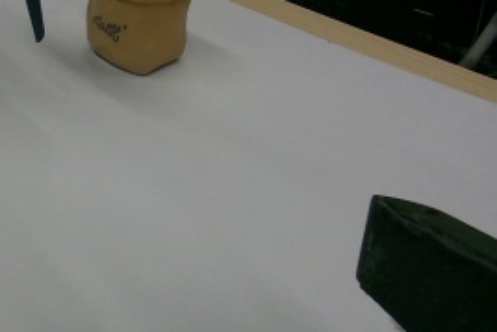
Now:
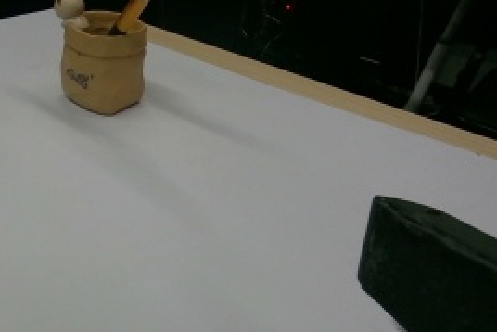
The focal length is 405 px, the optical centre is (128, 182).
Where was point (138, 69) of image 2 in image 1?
[180, 19]
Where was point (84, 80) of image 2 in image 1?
[115, 31]
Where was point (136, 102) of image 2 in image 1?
[175, 60]
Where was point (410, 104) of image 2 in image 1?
[467, 61]
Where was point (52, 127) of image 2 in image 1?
[75, 87]
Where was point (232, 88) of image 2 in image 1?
[288, 45]
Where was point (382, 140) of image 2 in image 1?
[477, 120]
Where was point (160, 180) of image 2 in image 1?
[204, 162]
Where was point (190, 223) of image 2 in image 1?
[241, 221]
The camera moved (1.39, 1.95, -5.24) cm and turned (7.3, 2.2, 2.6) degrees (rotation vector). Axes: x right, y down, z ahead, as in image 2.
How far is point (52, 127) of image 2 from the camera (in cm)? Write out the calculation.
Same point in image 1: (75, 87)
Lens distortion: small
Without the rotation = (75, 87) rotated by (-7.3, -2.2, -2.6) degrees = (57, 143)
Parallax in y = 143 - 127 = 16 px
Pixels from centre = 143 - 182 = -39 px
Depth = (focal length * move down - pixels from centre * move ahead) / parallax = (405 * 1.95 - (-39) * (-5.24)) / 16 = (789.75 - 204.36) / 16 = 585.39 / 16 = 36.6 cm
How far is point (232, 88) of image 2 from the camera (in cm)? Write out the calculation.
Same point in image 1: (288, 45)
Lens distortion: small
Without the rotation = (288, 45) rotated by (-7.3, -2.2, -2.6) degrees = (260, 96)
Parallax in x = 260 - 232 = 28 px
Pixels from centre = 260 - 128 = 132 px
Depth = (focal length * move right - pixels from centre * move ahead) / parallax = (405 * 1.39 - 132 * (-5.24)) / 28 = (562.95 - (-691.68)) / 28 = 1254.63 / 28 = 44.8 cm
